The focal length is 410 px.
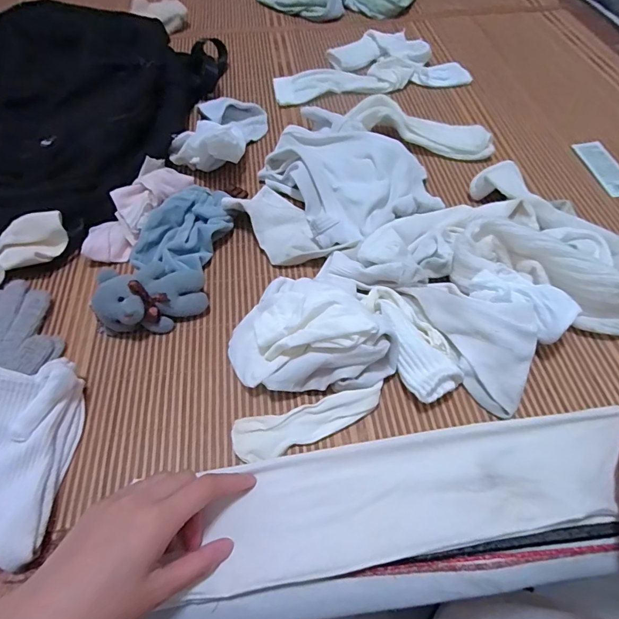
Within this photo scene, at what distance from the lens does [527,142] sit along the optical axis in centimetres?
60.0

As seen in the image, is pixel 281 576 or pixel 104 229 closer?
pixel 281 576

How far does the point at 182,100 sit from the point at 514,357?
574mm

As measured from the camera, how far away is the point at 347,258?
0.444 metres

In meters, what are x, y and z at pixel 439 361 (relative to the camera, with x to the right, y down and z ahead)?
(0.113, 0.045, 0.363)

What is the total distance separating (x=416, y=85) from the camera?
668 millimetres

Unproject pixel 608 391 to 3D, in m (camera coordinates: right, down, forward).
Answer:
(0.266, 0.073, 0.373)

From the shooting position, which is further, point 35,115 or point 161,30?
point 161,30

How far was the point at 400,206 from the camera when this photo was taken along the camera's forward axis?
477mm

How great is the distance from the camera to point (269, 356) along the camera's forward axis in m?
0.376

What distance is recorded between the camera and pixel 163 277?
0.418 meters

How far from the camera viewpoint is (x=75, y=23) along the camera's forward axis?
64.4 cm

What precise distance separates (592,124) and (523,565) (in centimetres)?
60.5

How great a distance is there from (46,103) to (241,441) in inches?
22.33

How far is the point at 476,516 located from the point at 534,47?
0.801 meters

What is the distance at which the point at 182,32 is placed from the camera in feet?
2.482

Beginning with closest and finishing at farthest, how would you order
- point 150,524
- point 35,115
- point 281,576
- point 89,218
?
point 150,524
point 281,576
point 89,218
point 35,115

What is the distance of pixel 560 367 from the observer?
0.389m

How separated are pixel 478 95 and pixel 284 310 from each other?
1.725 ft

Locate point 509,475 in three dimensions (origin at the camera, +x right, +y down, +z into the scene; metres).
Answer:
(0.155, 0.129, 0.323)

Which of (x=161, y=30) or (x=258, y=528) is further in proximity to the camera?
(x=161, y=30)

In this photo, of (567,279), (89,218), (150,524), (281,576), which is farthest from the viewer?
(89,218)

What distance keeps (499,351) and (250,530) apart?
25.7 centimetres
